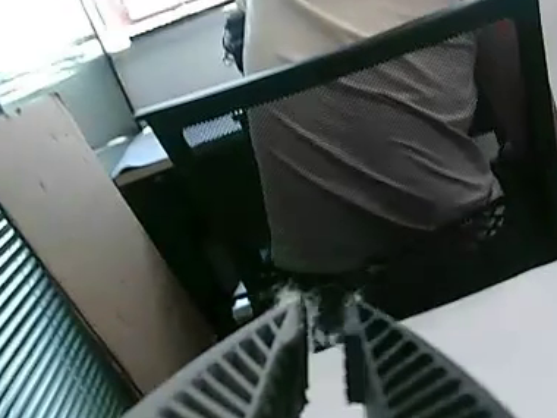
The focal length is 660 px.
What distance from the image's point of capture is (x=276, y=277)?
87.2cm

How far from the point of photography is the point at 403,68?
2.393ft

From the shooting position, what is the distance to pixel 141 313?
44.92 inches

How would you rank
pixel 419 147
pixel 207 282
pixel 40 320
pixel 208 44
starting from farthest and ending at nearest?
pixel 208 44 → pixel 207 282 → pixel 40 320 → pixel 419 147

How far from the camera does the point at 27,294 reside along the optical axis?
99.0 centimetres

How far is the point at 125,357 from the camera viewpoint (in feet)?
3.441

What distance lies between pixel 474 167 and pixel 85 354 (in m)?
0.638

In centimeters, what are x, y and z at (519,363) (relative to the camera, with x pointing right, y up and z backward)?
(16.7, -10.7, -45.0)

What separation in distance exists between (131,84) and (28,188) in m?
0.984

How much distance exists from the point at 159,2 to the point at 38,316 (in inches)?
48.80

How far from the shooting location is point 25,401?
2.986 feet

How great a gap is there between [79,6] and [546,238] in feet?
4.422

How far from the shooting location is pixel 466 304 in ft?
1.737

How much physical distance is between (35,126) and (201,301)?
1.591 ft

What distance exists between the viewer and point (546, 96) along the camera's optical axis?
2.449ft

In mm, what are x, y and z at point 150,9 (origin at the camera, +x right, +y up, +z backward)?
(-374, 586, -1977)

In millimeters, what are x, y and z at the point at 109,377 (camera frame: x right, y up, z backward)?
(-259, -260, -1066)

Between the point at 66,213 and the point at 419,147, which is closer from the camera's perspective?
the point at 419,147

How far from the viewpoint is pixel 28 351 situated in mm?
949

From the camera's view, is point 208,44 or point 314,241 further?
point 208,44

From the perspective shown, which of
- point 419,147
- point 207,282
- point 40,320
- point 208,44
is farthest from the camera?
point 208,44

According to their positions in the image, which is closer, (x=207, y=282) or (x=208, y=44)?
(x=207, y=282)

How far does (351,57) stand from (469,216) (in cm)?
25.7
